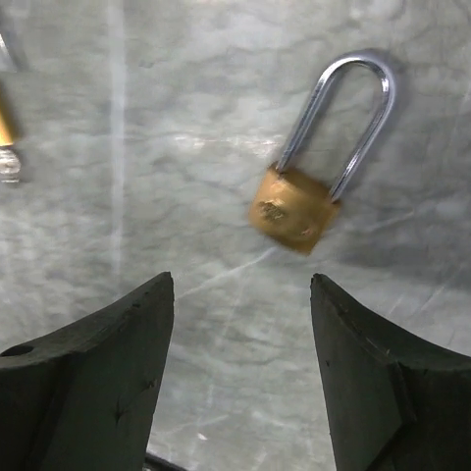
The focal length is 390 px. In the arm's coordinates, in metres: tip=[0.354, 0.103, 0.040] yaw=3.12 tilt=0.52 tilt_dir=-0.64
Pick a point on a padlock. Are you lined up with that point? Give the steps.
Padlock: at (294, 206)
Where the gripper would land: (270, 245)
Offset right in the image ≈ 0.014 m
Offset up in the image ≈ 0.029 m
Image right, in the arm's axes = (cos(yaw), sin(yaw)) = (cos(3.12), sin(3.12)) = (-1.000, 0.022)
Image up, in the arm's axes = (-sin(yaw), cos(yaw)) = (-0.022, -1.000)
Move = offset right * image right + offset up * image up = 0.014 * (-1.000, 0.022) + 0.029 * (-0.022, -1.000) = (-0.015, -0.029) m
New position = tip + move = (0.354, 0.103) + (-0.015, -0.029) = (0.339, 0.074) m
Distance to move = sqrt((-0.015)^2 + (-0.029)^2) = 0.033 m
Lined up (within 0.02 m)? 0.033 >= 0.02, so no
